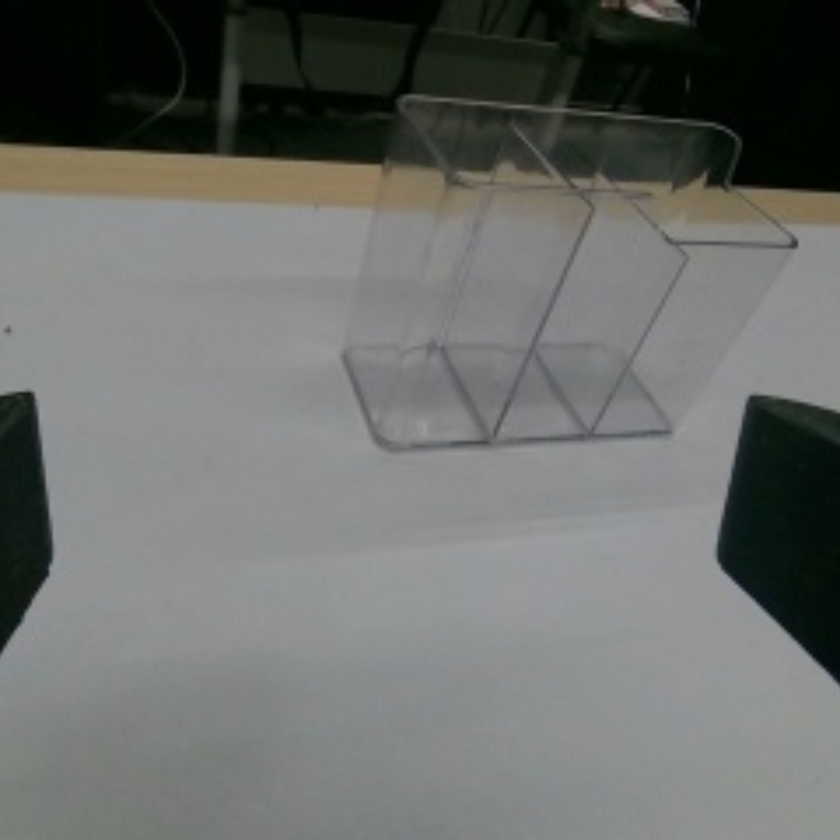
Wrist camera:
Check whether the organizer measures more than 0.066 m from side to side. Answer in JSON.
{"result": true}
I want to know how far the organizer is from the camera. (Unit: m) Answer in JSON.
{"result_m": 0.227}
